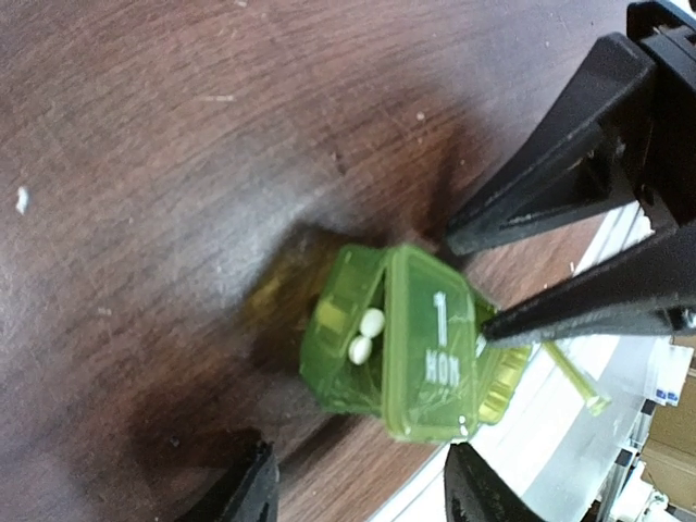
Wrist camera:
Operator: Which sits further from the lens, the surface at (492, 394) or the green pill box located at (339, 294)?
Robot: That's the surface at (492, 394).
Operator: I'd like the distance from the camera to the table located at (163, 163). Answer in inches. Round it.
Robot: 3 inches, roughly.
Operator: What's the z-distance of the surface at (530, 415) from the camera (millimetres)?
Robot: It's roughly 183 millimetres from the lens.
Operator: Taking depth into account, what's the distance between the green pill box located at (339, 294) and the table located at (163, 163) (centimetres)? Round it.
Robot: Roughly 5 centimetres.
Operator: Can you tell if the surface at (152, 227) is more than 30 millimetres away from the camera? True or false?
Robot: True
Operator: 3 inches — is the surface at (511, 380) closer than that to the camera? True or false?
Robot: False
